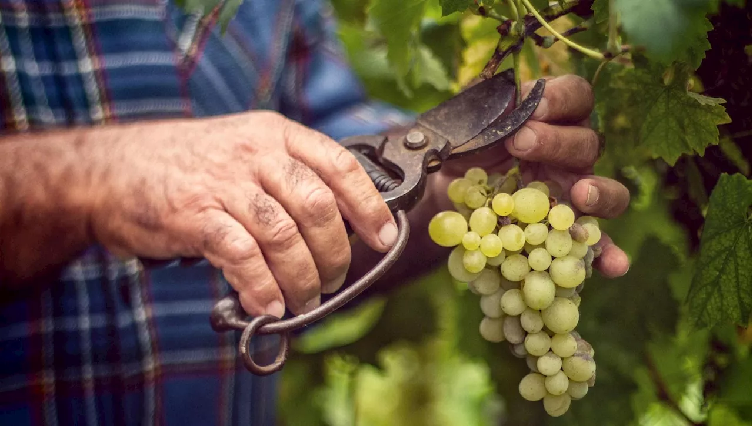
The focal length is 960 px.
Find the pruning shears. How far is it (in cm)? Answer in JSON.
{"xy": [397, 190], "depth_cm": 49.6}
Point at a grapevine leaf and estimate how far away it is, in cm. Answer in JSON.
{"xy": [669, 112], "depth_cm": 49.0}
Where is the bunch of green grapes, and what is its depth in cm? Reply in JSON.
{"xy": [526, 275], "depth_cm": 48.0}
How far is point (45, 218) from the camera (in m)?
0.557
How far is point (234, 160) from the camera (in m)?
0.526
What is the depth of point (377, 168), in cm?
52.1
